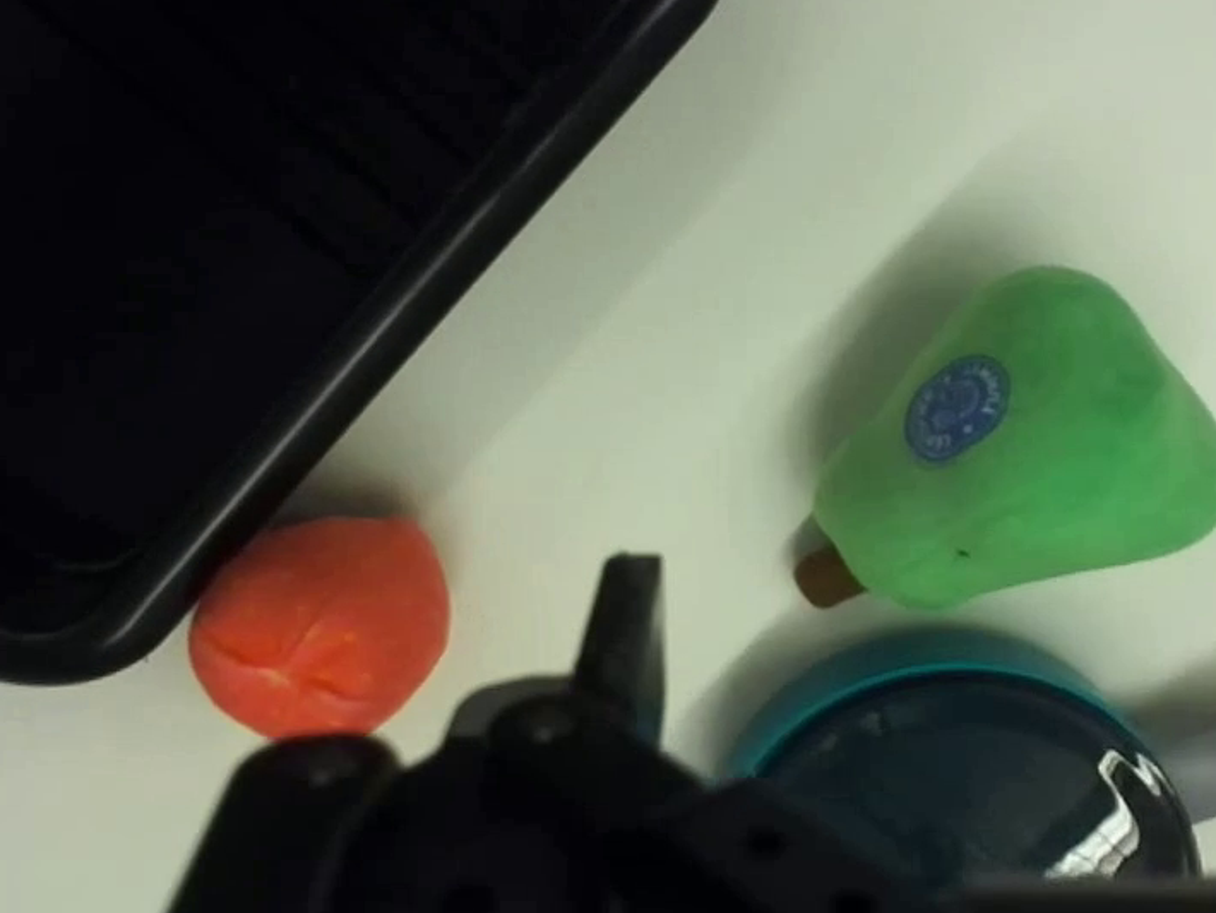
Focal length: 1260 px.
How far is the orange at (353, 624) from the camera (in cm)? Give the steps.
True size ≈ 5.1 cm
Endpoints: (191, 634), (447, 619)
Apparent size = √((447 - 191)² + (634 - 619)²) = 256 px
Distance from the camera = focal length · true size / apparent size = 1260 · 5.1 / 256 = 25.1 cm
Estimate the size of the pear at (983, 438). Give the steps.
True size ≈ 7.9 cm
Endpoints: (819, 479), (1191, 388)
Apparent size = √((1191 - 819)² + (479 - 388)²) = 383 px
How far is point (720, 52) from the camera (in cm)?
26.7
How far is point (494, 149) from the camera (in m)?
0.247
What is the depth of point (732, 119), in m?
0.271
